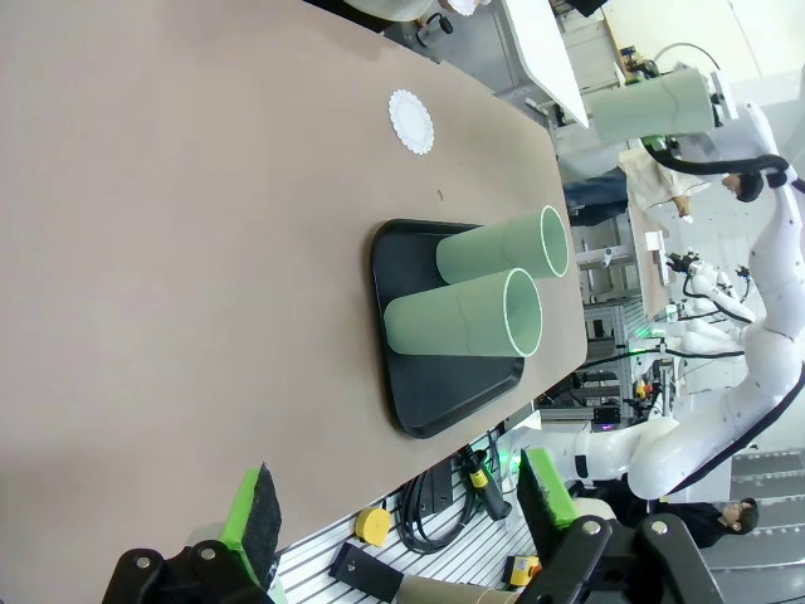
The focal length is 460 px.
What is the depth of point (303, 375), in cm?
41.9
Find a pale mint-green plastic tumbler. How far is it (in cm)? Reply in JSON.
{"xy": [487, 315], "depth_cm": 40.9}
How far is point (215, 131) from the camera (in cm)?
37.0
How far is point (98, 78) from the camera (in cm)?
28.1
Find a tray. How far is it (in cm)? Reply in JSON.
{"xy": [432, 390], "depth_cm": 56.6}
